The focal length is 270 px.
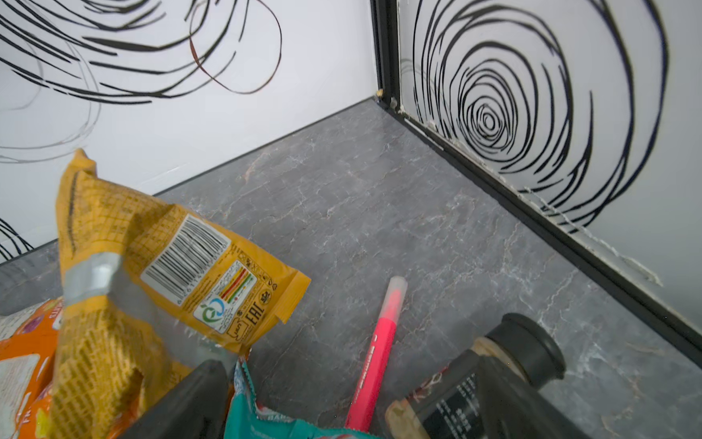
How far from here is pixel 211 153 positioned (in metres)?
0.433

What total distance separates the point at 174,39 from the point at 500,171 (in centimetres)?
44.6

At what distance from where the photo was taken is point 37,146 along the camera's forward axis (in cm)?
34.5

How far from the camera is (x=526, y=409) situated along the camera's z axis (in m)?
0.068

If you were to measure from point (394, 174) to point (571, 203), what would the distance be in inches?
7.20

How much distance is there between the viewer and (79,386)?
0.307 ft

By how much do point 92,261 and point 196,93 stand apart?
35.4cm

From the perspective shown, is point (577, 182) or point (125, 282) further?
point (577, 182)

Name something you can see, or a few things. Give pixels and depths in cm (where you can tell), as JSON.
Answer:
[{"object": "small dark jar", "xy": [472, 386]}, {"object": "pink marker", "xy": [375, 353], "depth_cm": 19.7}]

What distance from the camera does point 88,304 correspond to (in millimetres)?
96

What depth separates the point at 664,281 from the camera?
22.3 centimetres

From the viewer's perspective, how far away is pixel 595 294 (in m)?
0.203

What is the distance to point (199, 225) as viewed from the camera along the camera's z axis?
157 mm

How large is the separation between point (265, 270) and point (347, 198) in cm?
14.7

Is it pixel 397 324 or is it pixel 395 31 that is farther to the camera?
pixel 395 31

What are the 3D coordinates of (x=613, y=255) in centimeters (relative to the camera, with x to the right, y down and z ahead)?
(24.8, 3.2, 25.3)

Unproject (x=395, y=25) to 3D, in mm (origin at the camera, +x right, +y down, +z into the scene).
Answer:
(69, -280, 409)

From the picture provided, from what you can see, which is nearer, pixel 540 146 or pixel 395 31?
pixel 540 146
